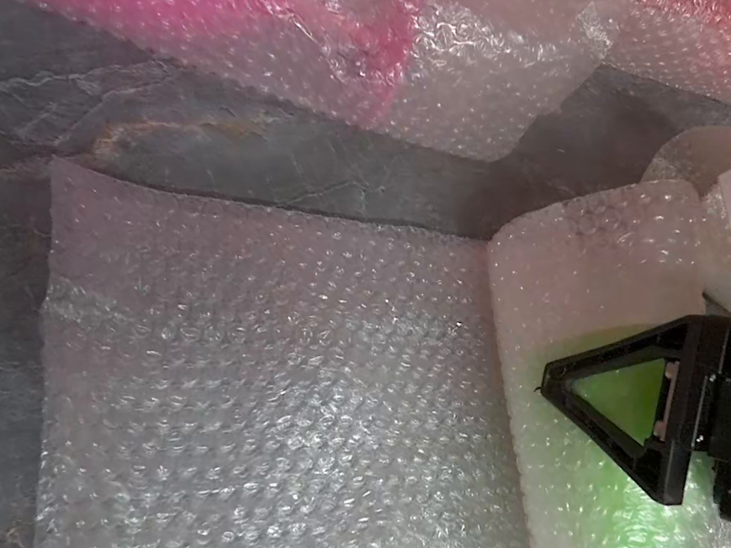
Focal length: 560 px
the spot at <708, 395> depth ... 19.1 cm.
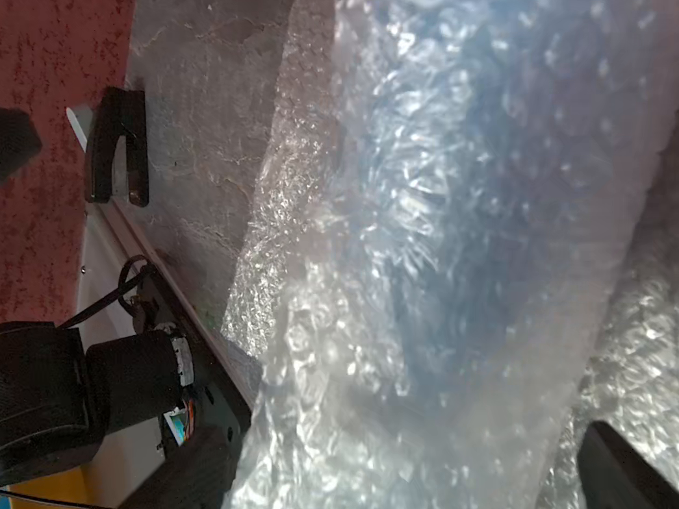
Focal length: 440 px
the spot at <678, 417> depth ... 12.9 cm.
